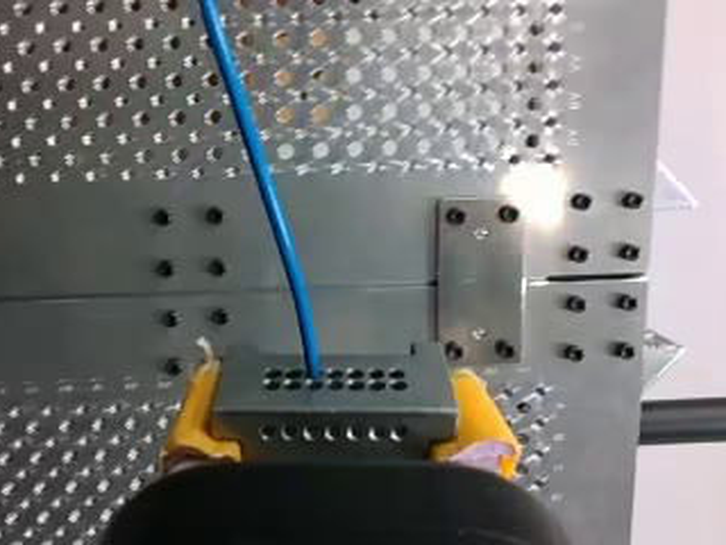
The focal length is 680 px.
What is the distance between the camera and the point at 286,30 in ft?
1.243

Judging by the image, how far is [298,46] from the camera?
0.381 meters

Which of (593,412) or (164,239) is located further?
(593,412)

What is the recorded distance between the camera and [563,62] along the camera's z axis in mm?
391

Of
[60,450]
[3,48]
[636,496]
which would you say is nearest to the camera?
[3,48]

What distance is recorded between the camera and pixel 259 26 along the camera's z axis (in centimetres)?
37.8

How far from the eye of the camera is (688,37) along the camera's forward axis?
41.4 cm

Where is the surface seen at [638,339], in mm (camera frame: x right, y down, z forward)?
(164, 40, 419)

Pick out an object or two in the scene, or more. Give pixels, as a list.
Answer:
- blue cable (266, 194)
- grey connector (332, 391)

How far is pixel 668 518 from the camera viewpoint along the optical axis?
0.474 m

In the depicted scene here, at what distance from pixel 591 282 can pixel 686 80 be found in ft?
0.432

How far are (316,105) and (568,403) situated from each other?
0.234 metres

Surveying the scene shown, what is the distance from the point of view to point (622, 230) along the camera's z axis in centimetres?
40.9

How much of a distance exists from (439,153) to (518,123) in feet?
0.155

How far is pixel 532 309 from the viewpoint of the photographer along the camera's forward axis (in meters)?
0.414

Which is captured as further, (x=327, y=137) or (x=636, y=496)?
(x=636, y=496)

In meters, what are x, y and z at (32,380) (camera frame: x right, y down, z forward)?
(-0.200, 0.065, 0.404)

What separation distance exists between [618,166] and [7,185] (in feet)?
1.146
